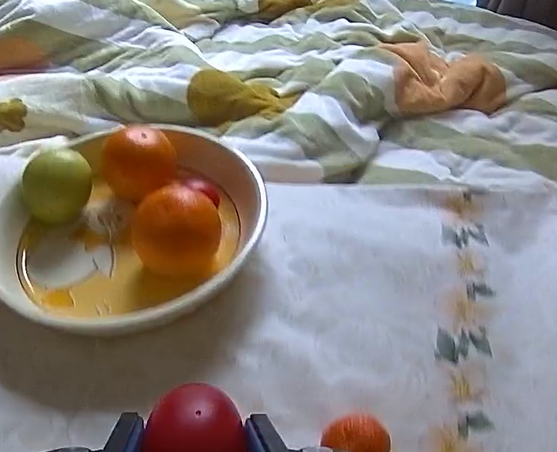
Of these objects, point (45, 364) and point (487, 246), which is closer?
point (45, 364)

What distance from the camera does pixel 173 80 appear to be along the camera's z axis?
0.824m

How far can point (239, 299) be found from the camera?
0.349m

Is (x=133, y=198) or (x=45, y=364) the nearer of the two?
(x=45, y=364)

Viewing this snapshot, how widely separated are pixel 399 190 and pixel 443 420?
0.664ft

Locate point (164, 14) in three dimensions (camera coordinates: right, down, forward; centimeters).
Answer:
(-21.5, -43.3, 106.0)

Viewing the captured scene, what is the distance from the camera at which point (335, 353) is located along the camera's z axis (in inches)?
12.64

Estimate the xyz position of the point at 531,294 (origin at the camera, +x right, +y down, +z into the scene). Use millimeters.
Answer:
(172, 41, 348)

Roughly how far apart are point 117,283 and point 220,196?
0.102m

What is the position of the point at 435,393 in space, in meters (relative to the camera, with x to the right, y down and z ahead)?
(0.092, 0.093, 0.302)

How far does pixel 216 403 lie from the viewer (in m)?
0.127

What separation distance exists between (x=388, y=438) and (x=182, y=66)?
716 mm

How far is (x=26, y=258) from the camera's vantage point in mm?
366

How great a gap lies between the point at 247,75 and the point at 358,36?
0.745ft

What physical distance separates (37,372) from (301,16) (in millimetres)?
957

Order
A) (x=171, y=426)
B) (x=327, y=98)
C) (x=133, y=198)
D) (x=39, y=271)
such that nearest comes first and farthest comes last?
(x=171, y=426) < (x=39, y=271) < (x=133, y=198) < (x=327, y=98)

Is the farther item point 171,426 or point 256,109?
point 256,109

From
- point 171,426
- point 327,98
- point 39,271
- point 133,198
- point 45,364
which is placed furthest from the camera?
point 327,98

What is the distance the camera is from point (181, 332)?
12.99 inches

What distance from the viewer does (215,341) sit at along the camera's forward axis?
0.326 meters

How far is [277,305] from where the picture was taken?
1.135 feet

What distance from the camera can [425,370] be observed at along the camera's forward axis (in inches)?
12.33

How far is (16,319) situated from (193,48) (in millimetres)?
691
